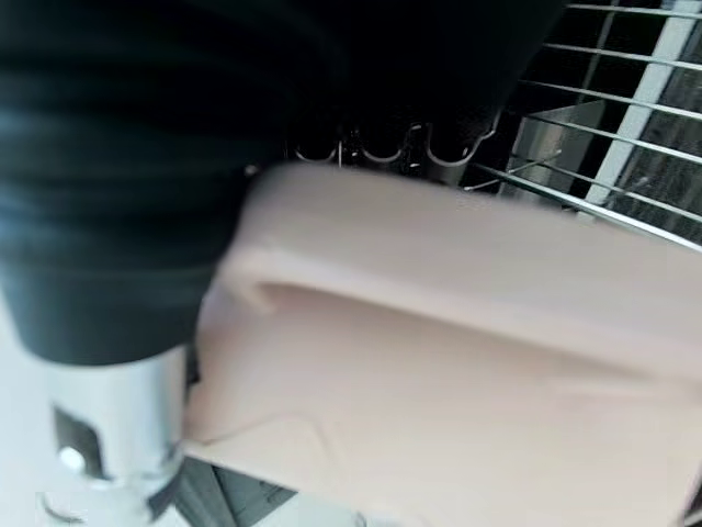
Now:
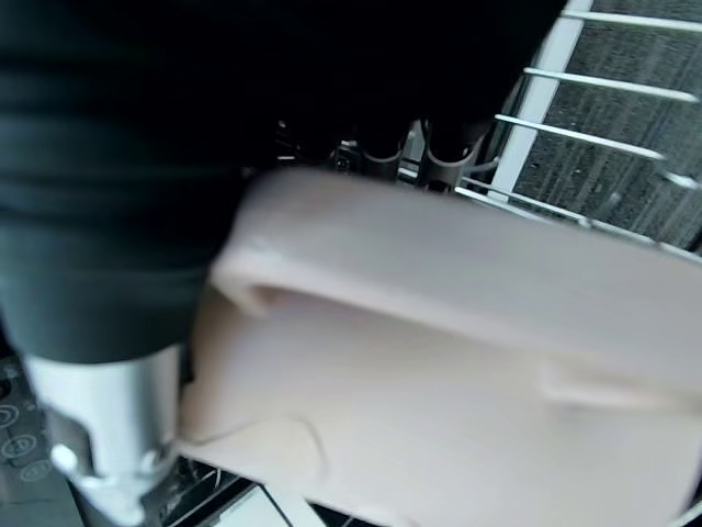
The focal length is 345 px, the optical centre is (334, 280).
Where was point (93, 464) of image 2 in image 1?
on the gripper
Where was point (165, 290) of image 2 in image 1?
on the gripper
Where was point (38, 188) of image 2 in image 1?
on the gripper
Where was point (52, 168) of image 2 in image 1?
on the gripper
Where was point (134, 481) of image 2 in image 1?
on the gripper
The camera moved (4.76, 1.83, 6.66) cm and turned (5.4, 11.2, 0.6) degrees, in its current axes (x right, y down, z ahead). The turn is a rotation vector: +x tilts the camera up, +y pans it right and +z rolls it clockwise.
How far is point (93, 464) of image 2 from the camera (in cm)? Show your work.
Match in image 1: it moves with the camera, so can't triangulate
Depth by eye ≈ 7.1 cm
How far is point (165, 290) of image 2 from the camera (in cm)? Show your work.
Match in image 1: it moves with the camera, so can't triangulate
Depth by eye ≈ 6.0 cm
